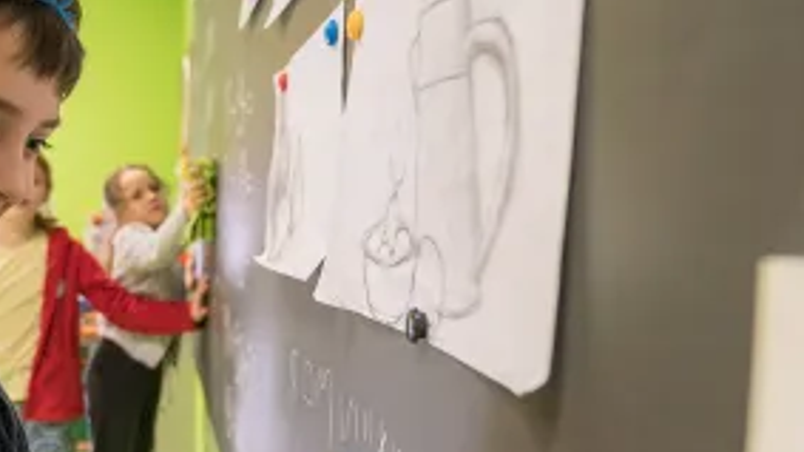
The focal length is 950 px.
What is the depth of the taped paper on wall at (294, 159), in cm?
76.1
